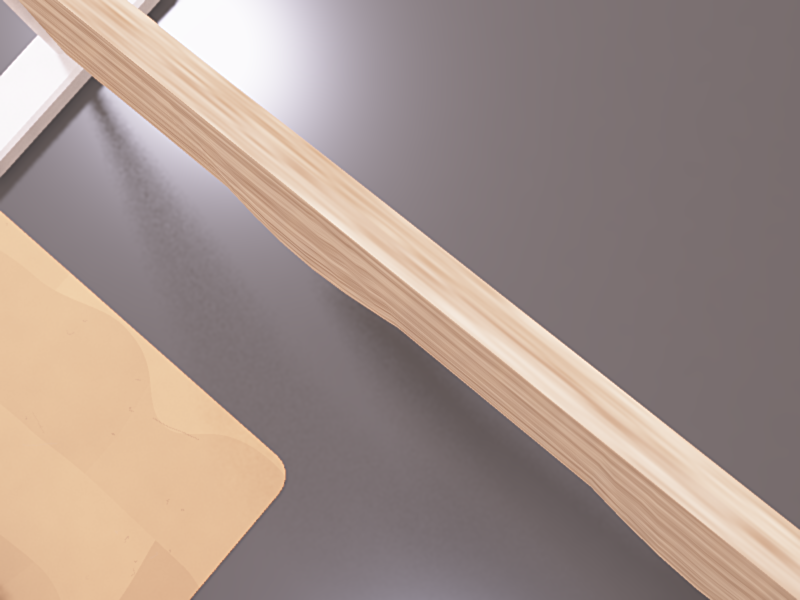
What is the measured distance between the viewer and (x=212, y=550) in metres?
0.544

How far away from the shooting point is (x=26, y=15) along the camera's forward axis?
57.8 centimetres

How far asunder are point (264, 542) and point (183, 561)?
3.4cm

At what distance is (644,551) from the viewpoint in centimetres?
50.8

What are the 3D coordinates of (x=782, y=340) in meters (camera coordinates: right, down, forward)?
(0.144, 0.015, 0.519)

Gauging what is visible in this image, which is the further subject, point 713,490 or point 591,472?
point 591,472

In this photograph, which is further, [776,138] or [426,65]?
[426,65]

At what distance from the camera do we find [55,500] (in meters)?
0.565

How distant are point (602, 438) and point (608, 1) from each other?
1.078ft

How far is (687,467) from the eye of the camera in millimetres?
280

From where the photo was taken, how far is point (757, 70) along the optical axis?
55.1 cm

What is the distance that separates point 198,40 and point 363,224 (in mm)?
328

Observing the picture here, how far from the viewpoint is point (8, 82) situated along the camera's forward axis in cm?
61.3

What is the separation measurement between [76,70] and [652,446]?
40.1cm

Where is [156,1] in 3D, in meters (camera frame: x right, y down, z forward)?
(-0.109, -0.134, 0.618)

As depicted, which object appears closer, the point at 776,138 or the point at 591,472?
the point at 591,472

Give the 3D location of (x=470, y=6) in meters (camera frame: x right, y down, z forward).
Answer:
(0.030, -0.125, 0.587)

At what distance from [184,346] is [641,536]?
26.0 centimetres

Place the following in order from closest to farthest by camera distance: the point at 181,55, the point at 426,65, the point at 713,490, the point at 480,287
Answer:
the point at 713,490, the point at 480,287, the point at 181,55, the point at 426,65

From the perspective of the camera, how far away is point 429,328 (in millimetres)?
347

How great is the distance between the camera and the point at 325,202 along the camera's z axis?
0.315 m

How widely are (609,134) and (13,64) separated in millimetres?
267

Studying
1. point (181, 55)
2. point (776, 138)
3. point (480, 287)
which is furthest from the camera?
point (776, 138)
